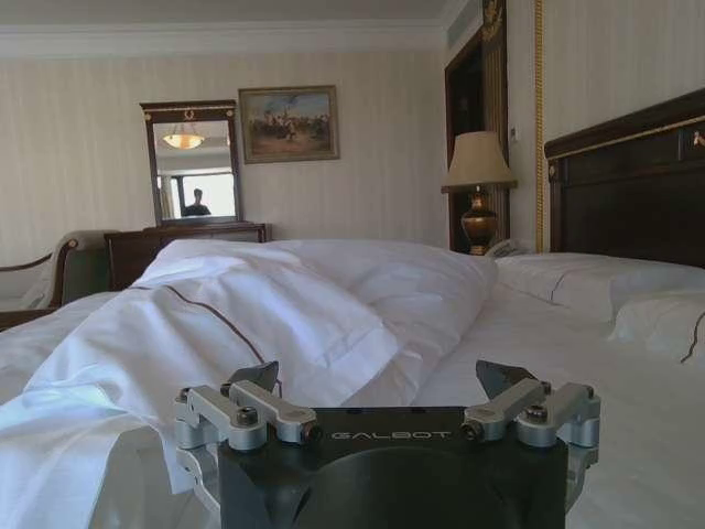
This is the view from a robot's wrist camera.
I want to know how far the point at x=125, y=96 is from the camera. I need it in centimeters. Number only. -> 350.4
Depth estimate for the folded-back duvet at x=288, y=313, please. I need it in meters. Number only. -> 0.531
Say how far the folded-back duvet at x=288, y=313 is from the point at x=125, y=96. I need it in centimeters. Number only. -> 376.5
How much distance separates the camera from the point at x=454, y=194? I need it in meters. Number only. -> 3.714
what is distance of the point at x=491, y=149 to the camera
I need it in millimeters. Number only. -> 2436
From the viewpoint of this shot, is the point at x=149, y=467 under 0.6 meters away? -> Yep.
